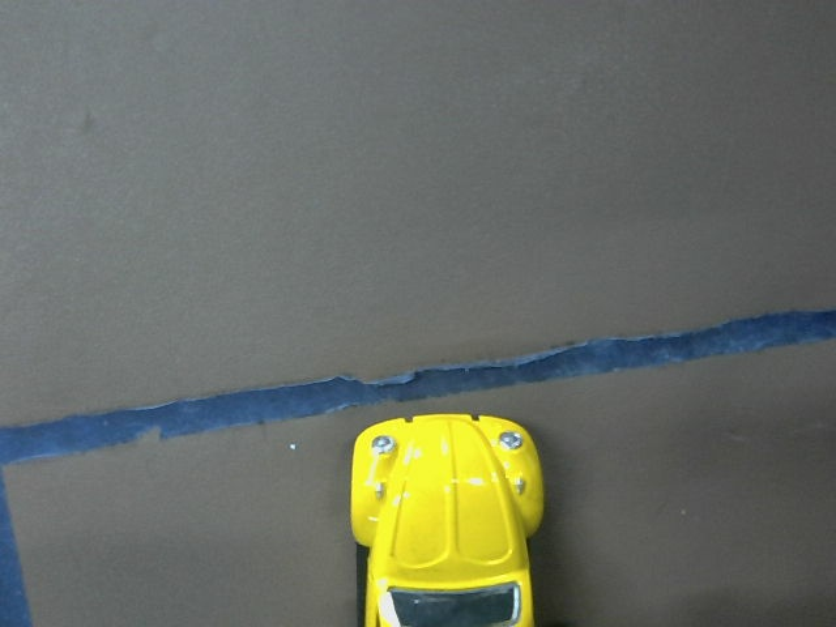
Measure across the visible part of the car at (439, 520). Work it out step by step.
Real span ≈ 4.6 cm
Endpoints: (352, 520), (540, 520)
Span in pixels = 540 - 352 = 188 px
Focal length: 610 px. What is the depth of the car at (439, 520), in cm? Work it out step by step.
Depth = focal length · real span / span in pixels = 610 · 4.6 / 188 = 14.9 cm
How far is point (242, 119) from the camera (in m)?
0.16
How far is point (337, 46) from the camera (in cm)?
15.9
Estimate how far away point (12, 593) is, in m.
0.16
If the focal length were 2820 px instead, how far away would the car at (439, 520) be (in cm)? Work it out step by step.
Depth = focal length · real span / span in pixels = 2820 · 4.6 / 188 = 69.0 cm
